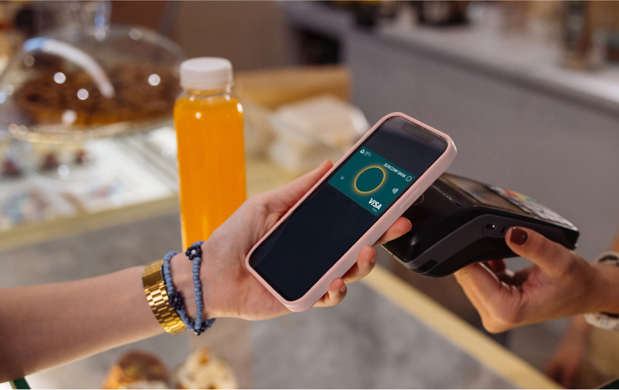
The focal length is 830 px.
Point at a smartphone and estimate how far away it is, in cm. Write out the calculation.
Position in the image: (349, 209)
Endpoints: (267, 288), (432, 128)
Span in the image = sqrt((432 - 267)**2 + (288 - 128)**2) = 230 px
Real span ~ 14.6 cm
Depth = focal length * real span / span in the image = 830 * 14.6 / 230 = 52.7 cm
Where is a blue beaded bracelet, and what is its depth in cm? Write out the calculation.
Position in the image: (197, 290)
Endpoints: (178, 252), (196, 334)
Span in the image = sqrt((196 - 178)**2 + (334 - 252)**2) = 84 px
Real span ~ 5.7 cm
Depth = focal length * real span / span in the image = 830 * 5.7 / 84 = 56.3 cm
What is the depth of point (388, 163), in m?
0.530
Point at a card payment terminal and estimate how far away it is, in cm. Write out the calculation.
Position in the image: (470, 225)
Endpoints: (383, 245), (568, 220)
Span in the image = sqrt((568 - 383)**2 + (245 - 220)**2) = 187 px
Real span ~ 12.2 cm
Depth = focal length * real span / span in the image = 830 * 12.2 / 187 = 54.1 cm
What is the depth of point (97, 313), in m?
0.573
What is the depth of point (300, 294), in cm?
51.9
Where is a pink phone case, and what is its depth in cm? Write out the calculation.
Position in the image: (374, 230)
Endpoints: (280, 300), (447, 135)
Span in the image = sqrt((447 - 280)**2 + (300 - 135)**2) = 235 px
Real span ~ 14.4 cm
Depth = focal length * real span / span in the image = 830 * 14.4 / 235 = 50.9 cm
